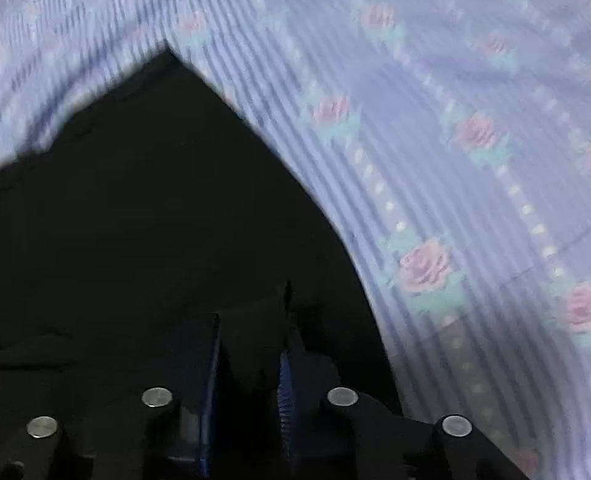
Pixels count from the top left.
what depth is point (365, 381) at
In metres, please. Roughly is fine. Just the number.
0.12
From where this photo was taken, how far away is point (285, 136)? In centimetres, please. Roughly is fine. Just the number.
17
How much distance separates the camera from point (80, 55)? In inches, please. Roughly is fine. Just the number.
10
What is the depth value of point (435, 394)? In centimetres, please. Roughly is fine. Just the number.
12
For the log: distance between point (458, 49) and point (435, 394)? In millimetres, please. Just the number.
163
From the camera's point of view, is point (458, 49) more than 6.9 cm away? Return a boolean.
True
